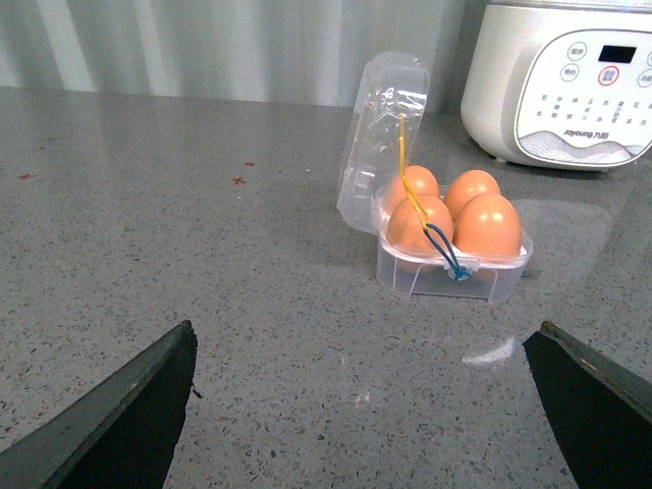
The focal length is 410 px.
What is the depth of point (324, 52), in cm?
67.0
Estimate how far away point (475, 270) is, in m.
0.249
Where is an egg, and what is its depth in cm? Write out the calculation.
Location: (487, 224)
Edges: (455, 225), (521, 225)
Apparent size = 521 − 455 = 66 px
True size ≈ 4.0 cm
Depth = focal length × true size ÷ apparent size = 410 × 4.0 ÷ 66 = 24.8 cm
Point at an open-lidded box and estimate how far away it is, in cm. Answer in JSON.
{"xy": [392, 94], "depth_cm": 23.8}
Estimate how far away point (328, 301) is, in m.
0.262
